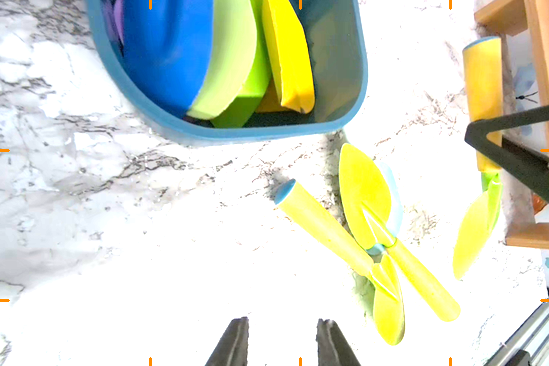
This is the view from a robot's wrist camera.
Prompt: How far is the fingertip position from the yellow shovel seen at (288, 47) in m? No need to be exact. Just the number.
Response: 0.19

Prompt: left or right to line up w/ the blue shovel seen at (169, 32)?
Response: left

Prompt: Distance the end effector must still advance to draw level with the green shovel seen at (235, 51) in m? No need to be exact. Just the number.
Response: 0.10

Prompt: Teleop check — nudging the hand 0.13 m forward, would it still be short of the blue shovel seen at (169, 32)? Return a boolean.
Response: False

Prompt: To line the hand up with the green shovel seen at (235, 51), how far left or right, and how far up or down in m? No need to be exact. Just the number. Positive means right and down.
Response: [-0.03, -0.09]

